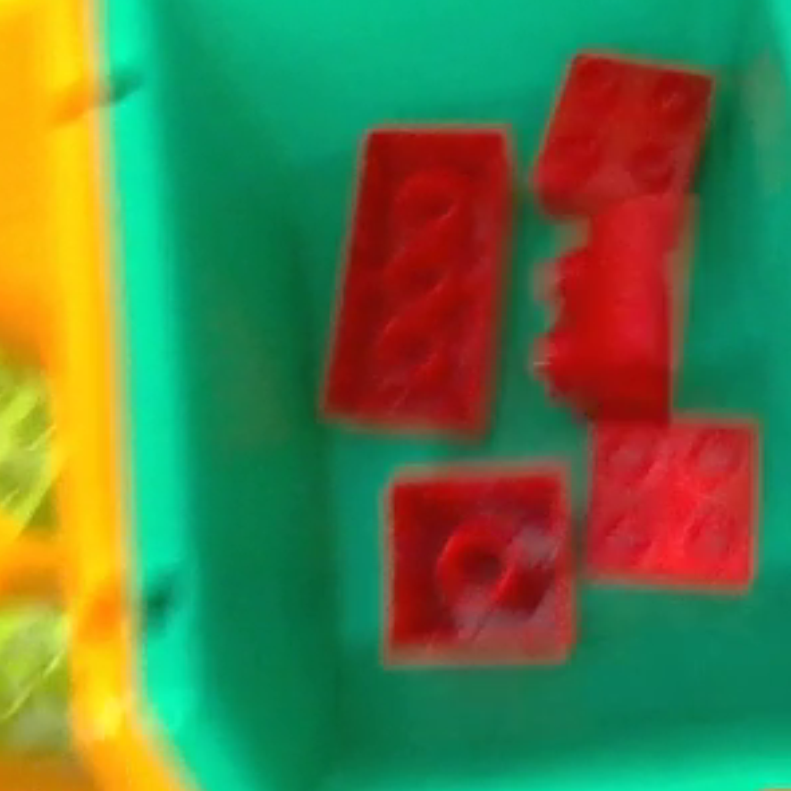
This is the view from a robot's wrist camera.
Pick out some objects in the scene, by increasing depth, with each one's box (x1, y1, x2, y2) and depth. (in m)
1. red toy brick: [386, 467, 574, 662]; 0.190 m
2. red toy brick: [534, 196, 689, 421]; 0.202 m
3. red toy brick: [585, 421, 759, 590]; 0.206 m
4. red toy brick: [324, 129, 515, 437]; 0.215 m
5. red toy brick: [534, 54, 716, 217]; 0.216 m

